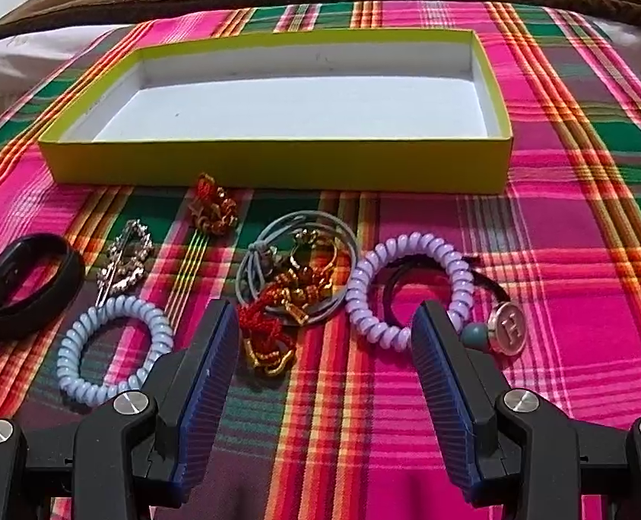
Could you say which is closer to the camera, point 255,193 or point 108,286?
point 108,286

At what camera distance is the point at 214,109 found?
31.2cm

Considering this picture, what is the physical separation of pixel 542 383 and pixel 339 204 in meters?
0.130

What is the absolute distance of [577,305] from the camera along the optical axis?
0.175 m

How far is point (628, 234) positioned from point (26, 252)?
311mm

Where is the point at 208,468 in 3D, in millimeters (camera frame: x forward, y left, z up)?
(147, 38, -73)

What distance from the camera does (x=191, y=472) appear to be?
0.074 m

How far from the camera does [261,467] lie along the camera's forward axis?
146 millimetres

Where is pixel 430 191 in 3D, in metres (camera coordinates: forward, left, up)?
(0.231, -0.056, 0.034)

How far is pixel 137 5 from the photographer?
2.034ft

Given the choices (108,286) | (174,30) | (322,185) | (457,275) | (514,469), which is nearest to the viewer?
(514,469)

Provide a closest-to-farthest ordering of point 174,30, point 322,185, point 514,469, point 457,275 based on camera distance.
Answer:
1. point 514,469
2. point 457,275
3. point 322,185
4. point 174,30

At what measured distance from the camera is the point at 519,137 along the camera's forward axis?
0.844 feet

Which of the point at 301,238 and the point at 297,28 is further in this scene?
the point at 297,28

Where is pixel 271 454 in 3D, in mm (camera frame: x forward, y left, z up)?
(149, 17, -67)

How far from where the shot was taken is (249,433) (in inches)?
6.13

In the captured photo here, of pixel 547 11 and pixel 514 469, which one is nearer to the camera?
pixel 514 469

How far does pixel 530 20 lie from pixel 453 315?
1.216 feet

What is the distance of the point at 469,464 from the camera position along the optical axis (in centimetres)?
7.3

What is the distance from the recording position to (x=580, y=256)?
193 mm

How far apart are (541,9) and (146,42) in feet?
1.406

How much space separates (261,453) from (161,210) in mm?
149

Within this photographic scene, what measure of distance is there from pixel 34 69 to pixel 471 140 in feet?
2.358
